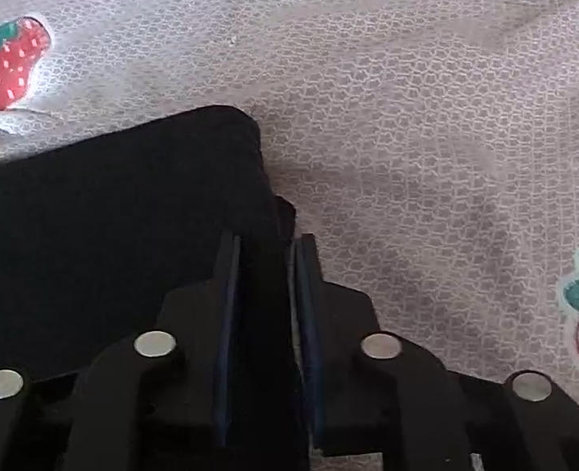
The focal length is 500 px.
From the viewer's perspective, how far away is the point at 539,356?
0.402 ft

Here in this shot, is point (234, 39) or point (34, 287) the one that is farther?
point (234, 39)

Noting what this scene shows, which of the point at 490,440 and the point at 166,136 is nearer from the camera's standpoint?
the point at 490,440

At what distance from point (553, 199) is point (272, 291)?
0.322 ft

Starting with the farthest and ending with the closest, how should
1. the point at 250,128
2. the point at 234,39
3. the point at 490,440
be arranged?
the point at 234,39 > the point at 250,128 > the point at 490,440

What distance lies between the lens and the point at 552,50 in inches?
7.15

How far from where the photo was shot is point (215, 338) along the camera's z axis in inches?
3.36

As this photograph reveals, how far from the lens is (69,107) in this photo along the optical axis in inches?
7.75

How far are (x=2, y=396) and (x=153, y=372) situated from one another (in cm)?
2.5

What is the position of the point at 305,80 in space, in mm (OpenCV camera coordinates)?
(6, -58, 178)

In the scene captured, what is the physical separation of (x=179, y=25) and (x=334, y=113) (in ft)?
0.332

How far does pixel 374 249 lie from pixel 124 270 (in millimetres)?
73

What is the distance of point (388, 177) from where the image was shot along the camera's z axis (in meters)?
0.156

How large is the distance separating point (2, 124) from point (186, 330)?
17.5cm

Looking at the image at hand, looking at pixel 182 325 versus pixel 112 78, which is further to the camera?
pixel 112 78

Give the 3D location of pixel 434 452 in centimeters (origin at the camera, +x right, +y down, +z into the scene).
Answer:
(2.0, 3.1, 6.1)

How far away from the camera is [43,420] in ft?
0.228

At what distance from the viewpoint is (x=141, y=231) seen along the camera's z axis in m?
0.138

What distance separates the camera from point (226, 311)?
0.302ft

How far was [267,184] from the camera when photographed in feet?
0.457

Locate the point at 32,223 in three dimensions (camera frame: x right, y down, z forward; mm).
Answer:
(-84, -1, 147)

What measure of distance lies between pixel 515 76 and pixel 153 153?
0.142 m

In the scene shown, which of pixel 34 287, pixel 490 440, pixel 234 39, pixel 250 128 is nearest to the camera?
pixel 490 440
